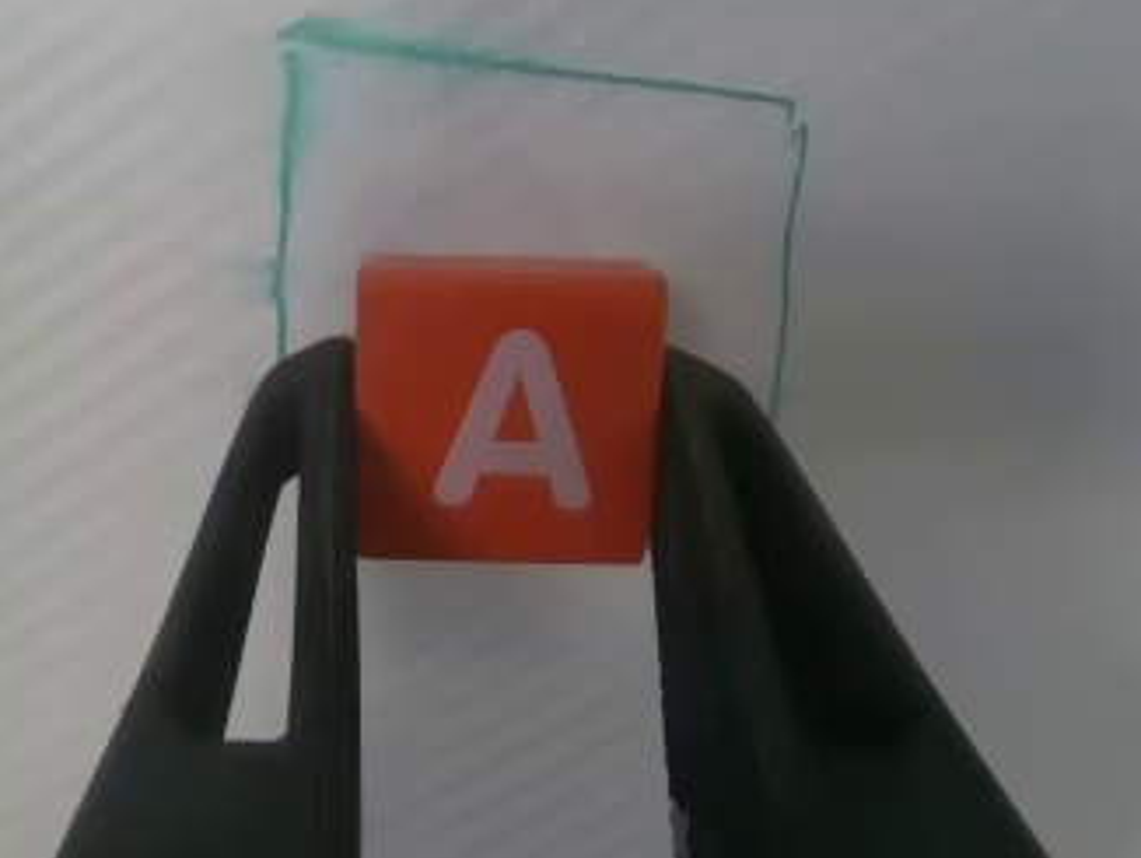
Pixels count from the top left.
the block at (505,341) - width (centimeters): 2.9
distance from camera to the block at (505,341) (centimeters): 11.0
